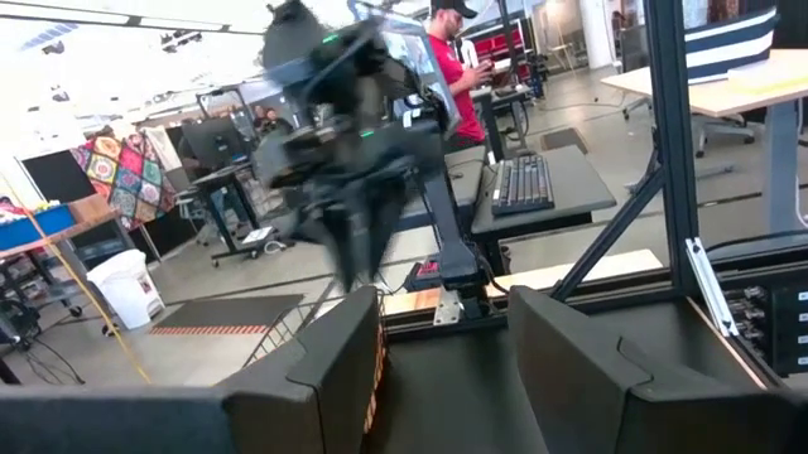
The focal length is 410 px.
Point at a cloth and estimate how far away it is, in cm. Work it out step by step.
Location: (121, 165)
Opposite edges: (106, 137), (147, 221)
Size in pixels = sqrt((147 - 106)^2 + (221 - 137)^2) = 93 px
True size ≈ 108.8 cm
Depth = focal length * true size / size in pixels = 410 * 108.8 / 93 = 479.7 cm
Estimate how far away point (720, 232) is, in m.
2.395
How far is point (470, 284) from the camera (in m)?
0.756
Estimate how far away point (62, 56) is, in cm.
460.3
